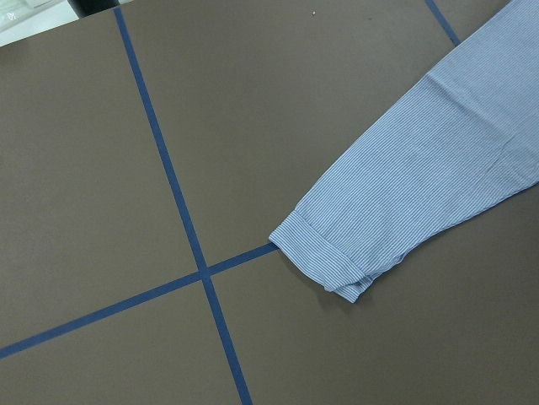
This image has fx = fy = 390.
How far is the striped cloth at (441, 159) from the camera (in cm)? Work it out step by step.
True span ≈ 15.9 cm
Edge pixels: (392, 107), (487, 208)
Apparent span = √((487 − 392)² + (208 − 107)²) = 139 px
Depth = focal length × true span ÷ apparent span = 390 × 15.9 ÷ 139 = 44.6 cm
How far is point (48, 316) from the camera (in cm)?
41.8
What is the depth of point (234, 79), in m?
0.50
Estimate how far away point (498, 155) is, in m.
0.46
